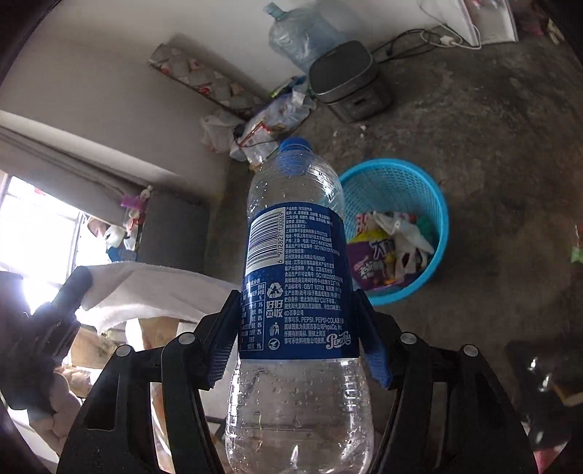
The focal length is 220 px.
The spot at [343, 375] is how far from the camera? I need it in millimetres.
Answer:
73 millimetres.
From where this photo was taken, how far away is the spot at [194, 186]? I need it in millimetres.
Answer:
1181 millimetres.
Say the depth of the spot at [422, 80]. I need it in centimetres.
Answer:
53.1 centimetres.
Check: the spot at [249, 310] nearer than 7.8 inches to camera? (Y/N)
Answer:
Y.
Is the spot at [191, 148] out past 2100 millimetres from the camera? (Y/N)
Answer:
N.
